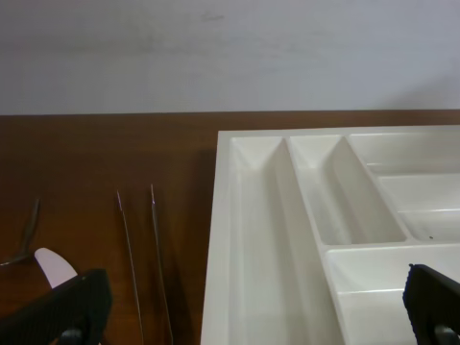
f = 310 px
Tracing a straight line with your finger from the thin steel utensil handle at pixel (154, 206) toward the thin metal utensil at pixel (23, 254), do you move left or right? Answer: left
After a 90-degree clockwise rotation of the image, is the thin metal utensil at pixel (23, 254) positioned above or below the thin steel utensil handle at pixel (154, 206)? Answer: above
Splitting the photo down the middle, which half would be safe to throw away if the part of the white tray at pixel (348, 202) is needed, right or left? Answer: left
For someone standing behind the camera and looking the same way, is the white tray at pixel (348, 202) to their left or right? Answer: right
